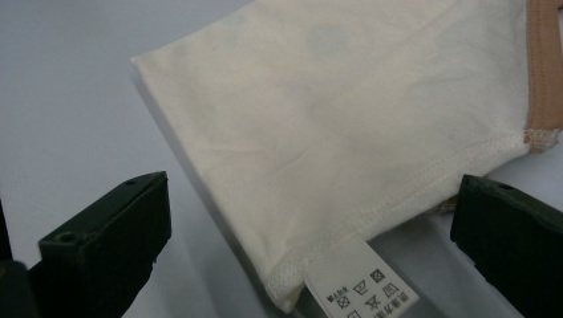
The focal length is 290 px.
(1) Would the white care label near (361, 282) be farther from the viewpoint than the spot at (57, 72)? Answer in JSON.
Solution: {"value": false}
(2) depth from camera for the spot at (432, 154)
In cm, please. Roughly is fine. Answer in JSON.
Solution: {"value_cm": 10}
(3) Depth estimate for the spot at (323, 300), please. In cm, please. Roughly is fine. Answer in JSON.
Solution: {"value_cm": 7}
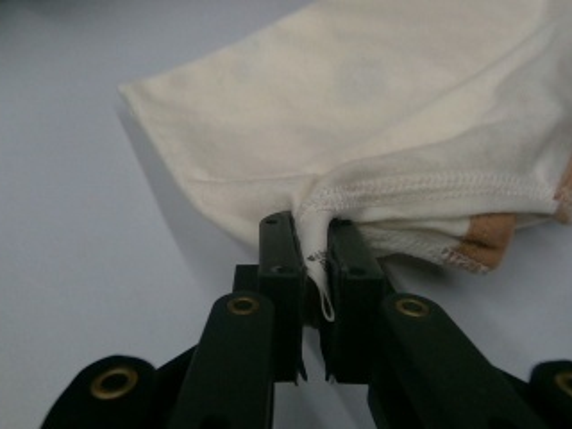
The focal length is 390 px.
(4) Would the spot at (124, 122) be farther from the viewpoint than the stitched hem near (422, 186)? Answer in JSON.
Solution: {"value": true}
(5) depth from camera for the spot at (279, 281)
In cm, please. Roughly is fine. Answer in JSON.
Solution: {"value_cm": 8}
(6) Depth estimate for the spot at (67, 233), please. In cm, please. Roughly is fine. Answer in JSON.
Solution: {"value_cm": 14}
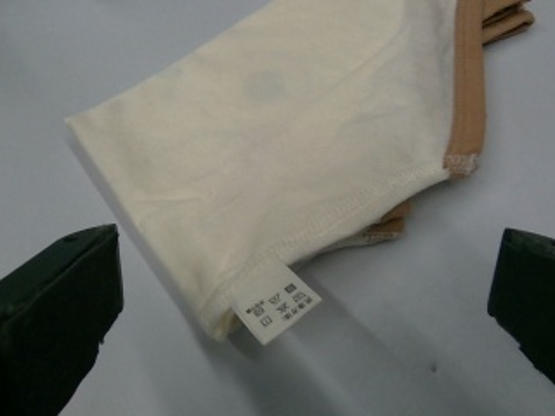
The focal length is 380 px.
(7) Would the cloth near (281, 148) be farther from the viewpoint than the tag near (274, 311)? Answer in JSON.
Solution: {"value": true}
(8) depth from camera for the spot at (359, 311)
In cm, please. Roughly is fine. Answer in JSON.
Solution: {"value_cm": 13}
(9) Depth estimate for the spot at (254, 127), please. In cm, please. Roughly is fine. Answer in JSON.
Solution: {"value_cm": 17}
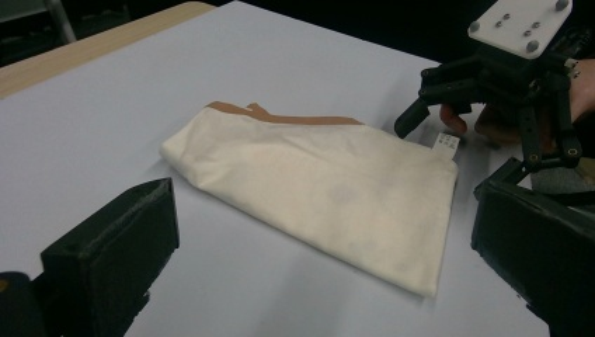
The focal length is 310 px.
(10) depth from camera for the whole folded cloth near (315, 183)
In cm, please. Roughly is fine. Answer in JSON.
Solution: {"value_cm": 26}
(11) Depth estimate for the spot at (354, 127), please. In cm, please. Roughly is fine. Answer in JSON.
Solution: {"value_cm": 31}
